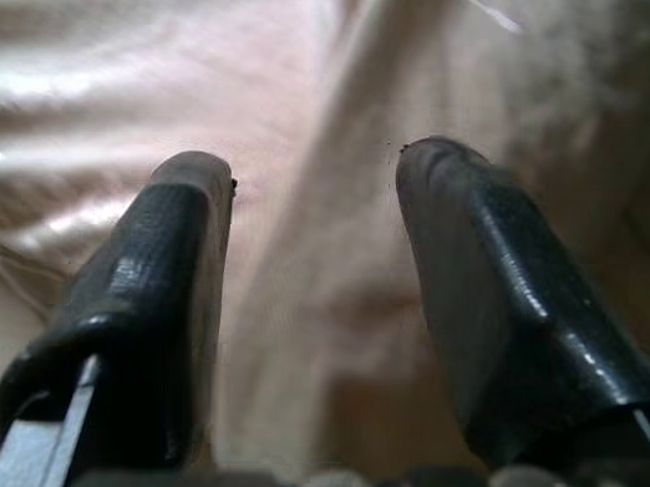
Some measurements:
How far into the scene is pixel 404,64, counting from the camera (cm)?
14.4 cm
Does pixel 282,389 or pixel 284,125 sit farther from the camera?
Pixel 284,125
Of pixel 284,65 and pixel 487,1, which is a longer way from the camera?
Pixel 284,65
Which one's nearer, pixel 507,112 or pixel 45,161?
Pixel 507,112
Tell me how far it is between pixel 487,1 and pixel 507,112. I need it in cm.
3.5 cm
